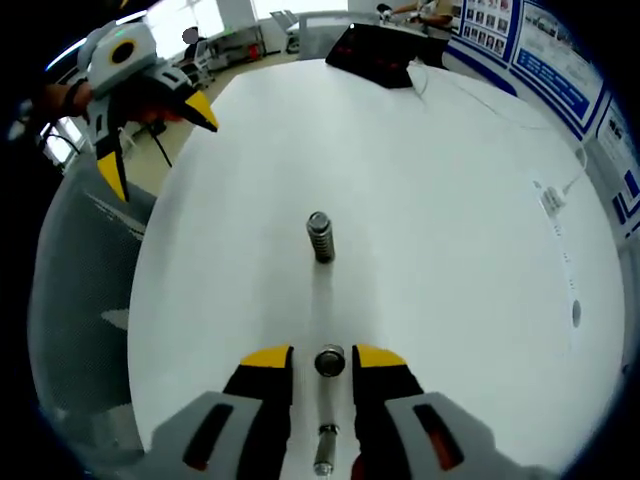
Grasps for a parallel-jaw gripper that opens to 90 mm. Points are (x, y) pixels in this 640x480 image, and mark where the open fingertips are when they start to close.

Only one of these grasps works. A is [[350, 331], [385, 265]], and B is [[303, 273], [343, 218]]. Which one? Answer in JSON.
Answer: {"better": "B", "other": "misses"}

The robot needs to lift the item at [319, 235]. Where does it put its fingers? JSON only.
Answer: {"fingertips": [[302, 231], [344, 256]]}

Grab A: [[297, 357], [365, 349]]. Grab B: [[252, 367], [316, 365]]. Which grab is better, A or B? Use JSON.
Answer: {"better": "A", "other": "finger_hits_object"}

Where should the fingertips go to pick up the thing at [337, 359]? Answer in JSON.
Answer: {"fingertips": [[304, 348], [359, 364]]}

